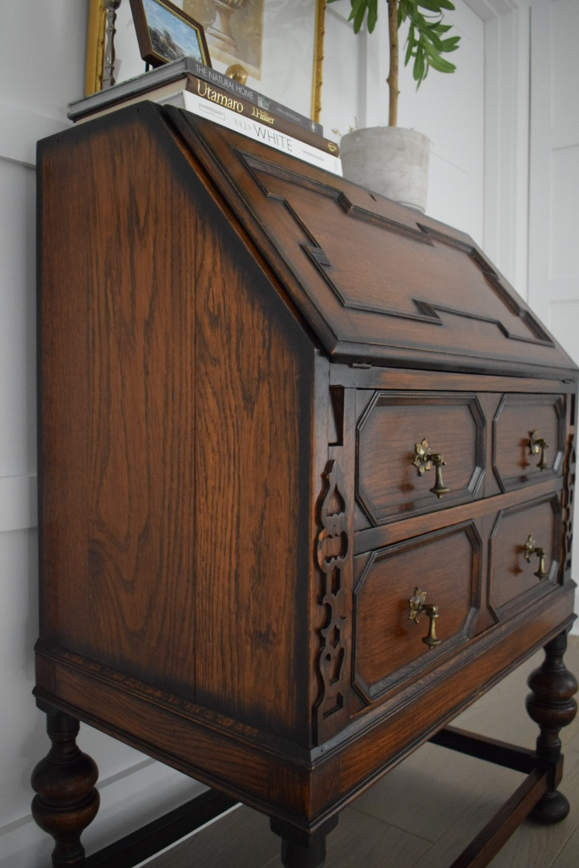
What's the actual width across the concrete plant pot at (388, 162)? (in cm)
14.1 centimetres

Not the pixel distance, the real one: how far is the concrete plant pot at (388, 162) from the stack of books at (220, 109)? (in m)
0.437 metres

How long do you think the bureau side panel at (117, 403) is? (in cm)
59.5 centimetres

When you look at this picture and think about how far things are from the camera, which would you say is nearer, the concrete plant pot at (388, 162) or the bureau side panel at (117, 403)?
The bureau side panel

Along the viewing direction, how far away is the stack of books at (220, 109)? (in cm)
117.5 centimetres

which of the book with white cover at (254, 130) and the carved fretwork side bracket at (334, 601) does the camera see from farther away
The book with white cover

